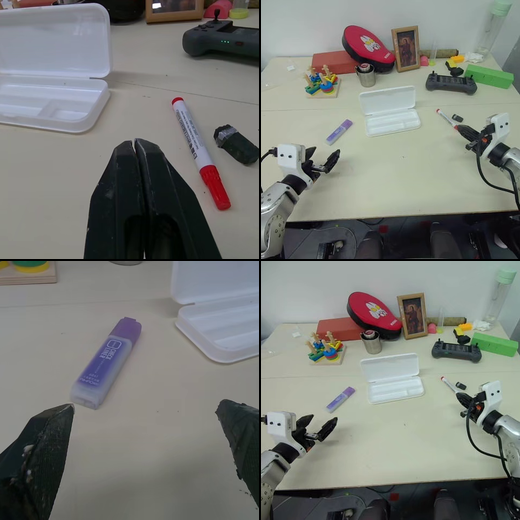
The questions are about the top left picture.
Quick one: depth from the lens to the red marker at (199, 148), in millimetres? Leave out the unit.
192
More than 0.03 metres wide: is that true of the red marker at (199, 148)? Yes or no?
No
